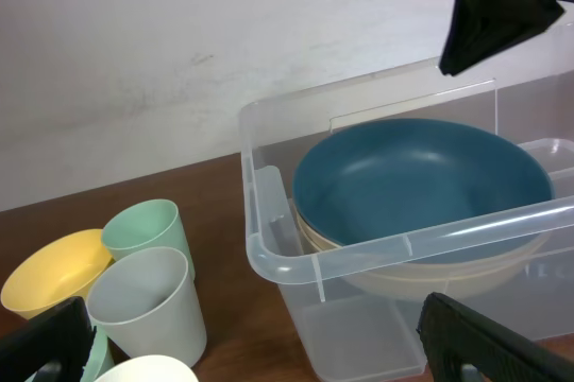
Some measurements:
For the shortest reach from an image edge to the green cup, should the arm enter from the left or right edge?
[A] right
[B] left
[B]
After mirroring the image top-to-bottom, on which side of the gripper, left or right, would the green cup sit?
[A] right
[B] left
[B]
